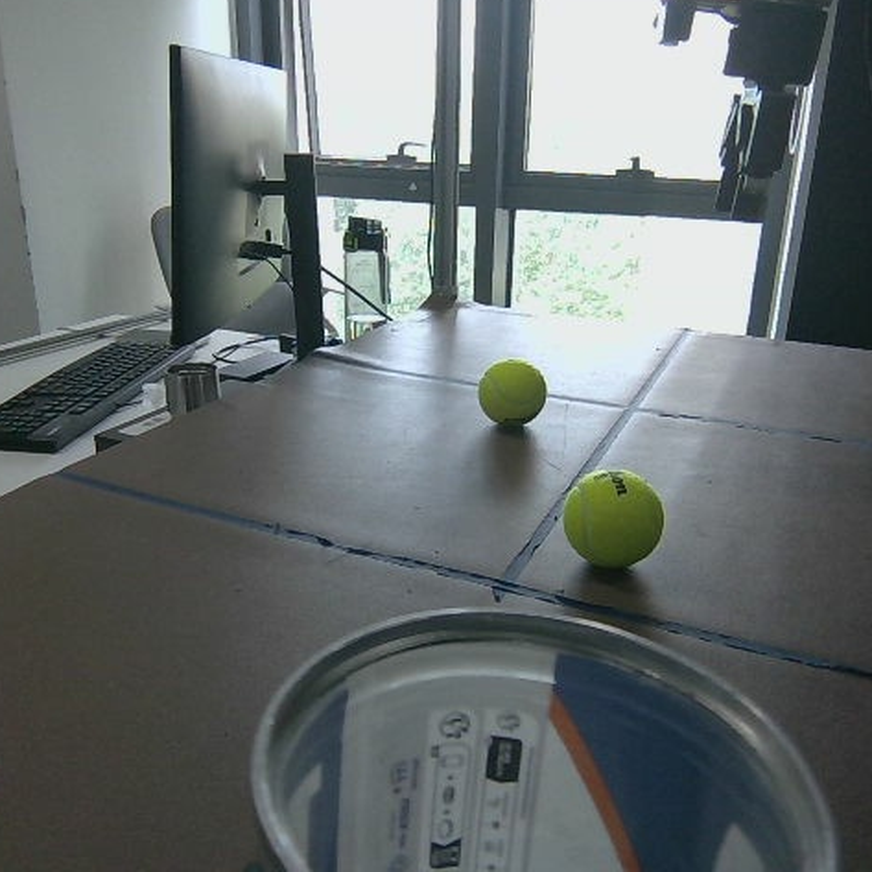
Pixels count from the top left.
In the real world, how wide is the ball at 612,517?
About 2.6 inches

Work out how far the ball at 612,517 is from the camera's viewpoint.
About 22.0 inches

